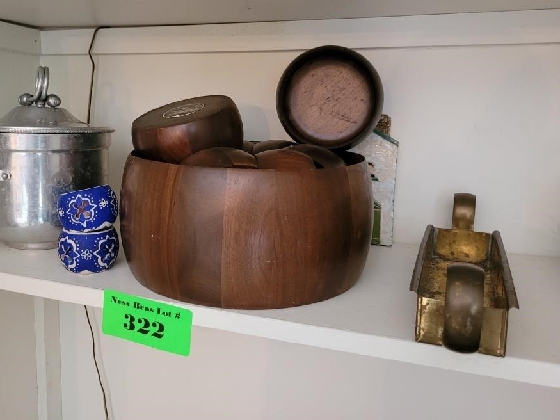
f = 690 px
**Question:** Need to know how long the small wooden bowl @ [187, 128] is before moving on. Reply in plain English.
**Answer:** The span of the small wooden bowl @ [187, 128] along its longest direction is 129 mm.

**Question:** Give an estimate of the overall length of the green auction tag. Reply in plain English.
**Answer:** The estimate for the length of the green auction tag is 103 mm.

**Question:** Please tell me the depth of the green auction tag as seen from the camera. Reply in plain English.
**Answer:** From the viewpoint of this photo, the green auction tag is 764 mm away.

